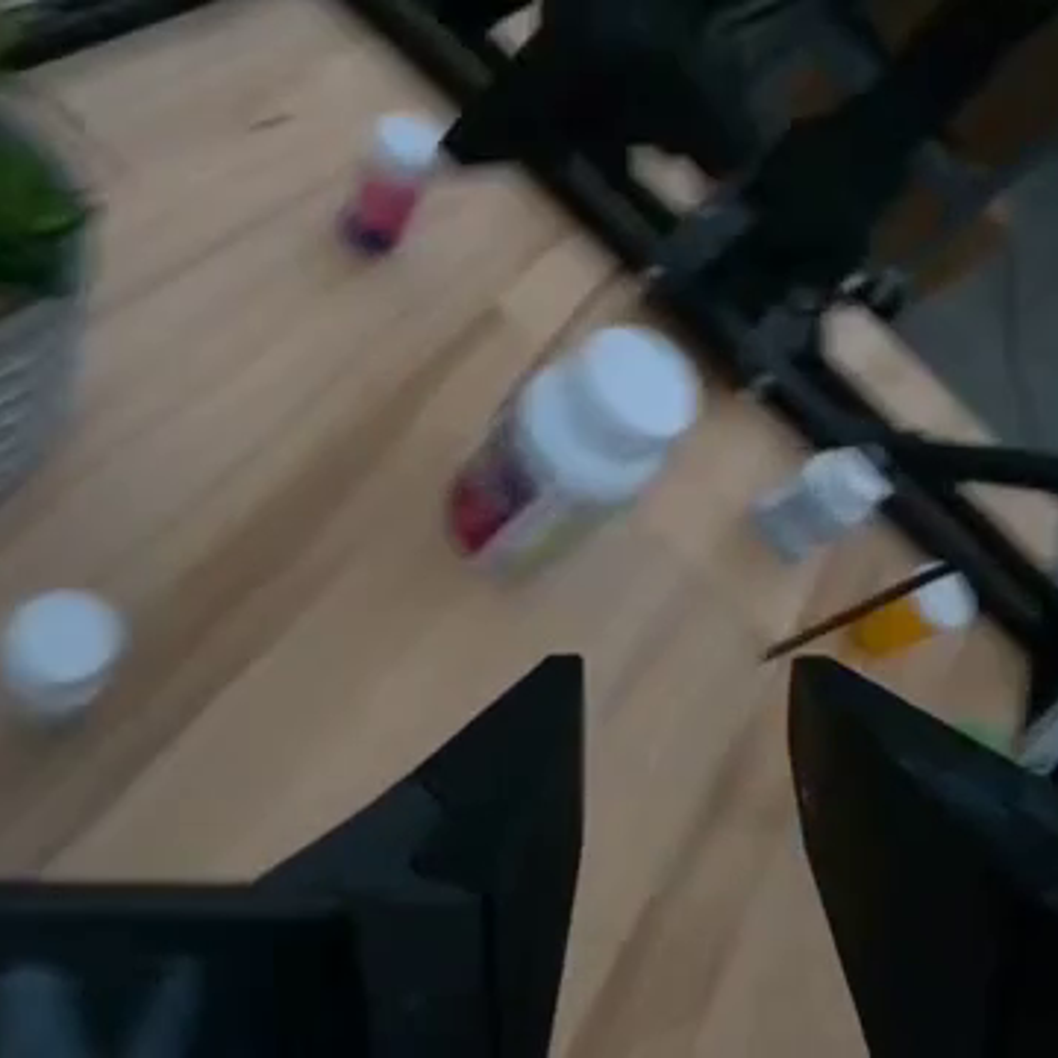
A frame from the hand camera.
> how wide the small white bottle @ column 821, row 504 is? A rough figure will do. Answer in a sentence.
The real width of the small white bottle @ column 821, row 504 is roughly 0.05 m.
> What's the biggest dimension of the small white bottle @ column 821, row 504? A rough figure will do. Answer in a sentence.
Based on the photo, the length of the small white bottle @ column 821, row 504 is estimated at 0.08 m.
